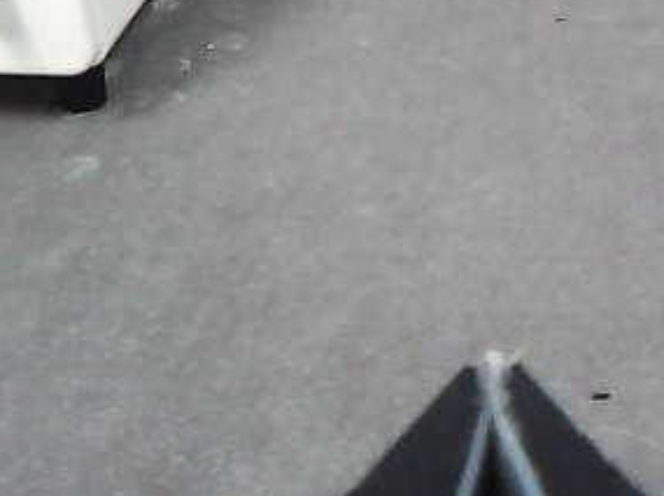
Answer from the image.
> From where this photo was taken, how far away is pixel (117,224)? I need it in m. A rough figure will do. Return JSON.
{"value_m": 0.37}
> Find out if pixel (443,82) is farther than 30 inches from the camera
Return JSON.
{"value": false}
